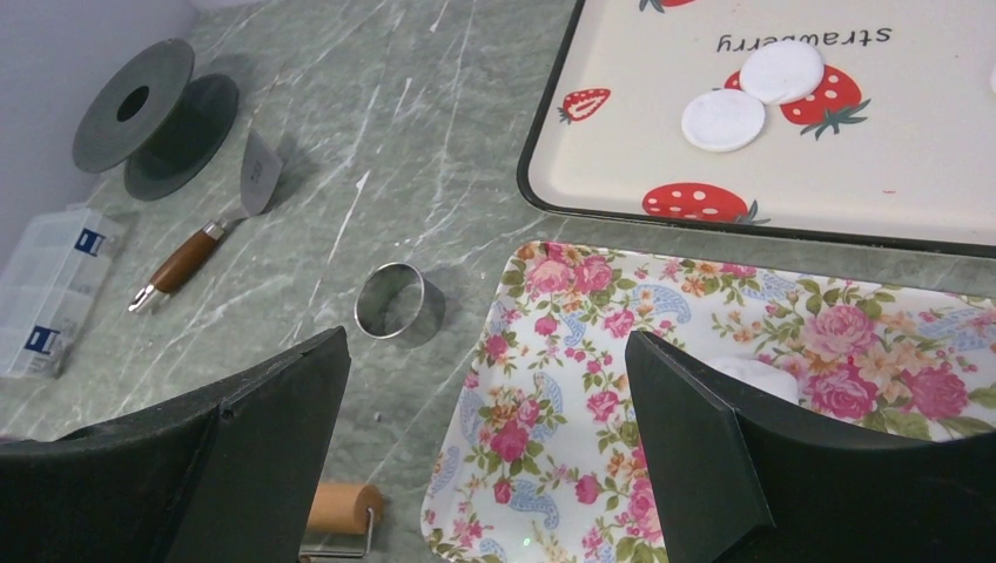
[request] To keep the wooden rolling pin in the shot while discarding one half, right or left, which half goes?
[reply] Right
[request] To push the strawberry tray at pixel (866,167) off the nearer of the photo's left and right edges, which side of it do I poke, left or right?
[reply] Left
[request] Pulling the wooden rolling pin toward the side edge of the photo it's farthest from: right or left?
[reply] Right
